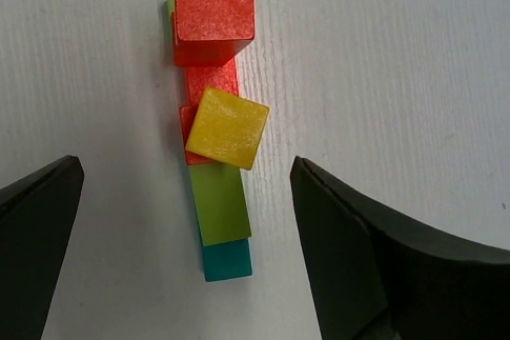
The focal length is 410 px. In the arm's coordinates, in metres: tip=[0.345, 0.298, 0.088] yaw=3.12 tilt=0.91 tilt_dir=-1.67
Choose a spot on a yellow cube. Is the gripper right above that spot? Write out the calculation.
Yellow cube: pixel (229, 121)
Going straight down, the gripper lands at: (180, 158)
Gap right in the image ≈ 0.016 m
Gap up in the image ≈ 0.017 m
Image right, in the arm's axes = (cos(yaw), sin(yaw)) = (cos(3.12), sin(3.12)) = (-1.000, 0.022)
Image up, in the arm's axes = (-sin(yaw), cos(yaw)) = (-0.022, -1.000)
Move = gap right · image right + gap up · image up = 0.016 · (-1.000, 0.022) + 0.017 · (-0.022, -1.000) = (-0.016, -0.017) m
Goal = tip + move = (0.345, 0.298) + (-0.016, -0.017) = (0.329, 0.281) m
Length of the move = √((-0.016)² + (-0.017)²) = 0.023 m
Lined up (within 0.02 m)? 0.023 ≥ 0.02, so no
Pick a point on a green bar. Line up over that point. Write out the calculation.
Green bar: pixel (216, 181)
Going straight down, the gripper lands at: (180, 158)
Gap right in the image ≈ 0.017 m
Gap up in the image ≈ -0.011 m
Image right, in the arm's axes = (cos(yaw), sin(yaw)) = (cos(3.12), sin(3.12)) = (-1.000, 0.022)
Image up, in the arm's axes = (-sin(yaw), cos(yaw)) = (-0.022, -1.000)
Move = gap right · image right + gap up · image up = 0.017 · (-1.000, 0.022) + (-0.011) · (-0.022, -1.000) = (-0.017, 0.011) m
Goal = tip + move = (0.345, 0.298) + (-0.017, 0.011) = (0.328, 0.309) m
Length of the move = √((-0.017)² + 0.011²) = 0.02025 m
Lined up before moving (within 0.02 m)? 0.02025 ≥ 0.02, so no
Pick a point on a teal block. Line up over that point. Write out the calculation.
Teal block: pixel (227, 260)
Going straight down, the gripper lands at: (180, 158)
Gap right in the image ≈ 0.025 m
Gap up in the image ≈ -0.053 m
Image right, in the arm's axes = (cos(yaw), sin(yaw)) = (cos(3.12), sin(3.12)) = (-1.000, 0.022)
Image up, in the arm's axes = (-sin(yaw), cos(yaw)) = (-0.022, -1.000)
Move = gap right · image right + gap up · image up = 0.025 · (-1.000, 0.022) + (-0.053) · (-0.022, -1.000) = (-0.024, 0.054) m
Goal = tip + move = (0.345, 0.298) + (-0.024, 0.054) = (0.321, 0.352) m
Length of the move = √((-0.024)² + 0.054²) = 0.059 m
Lined up before moving (within 0.02 m)? 0.059 ≥ 0.02, so no
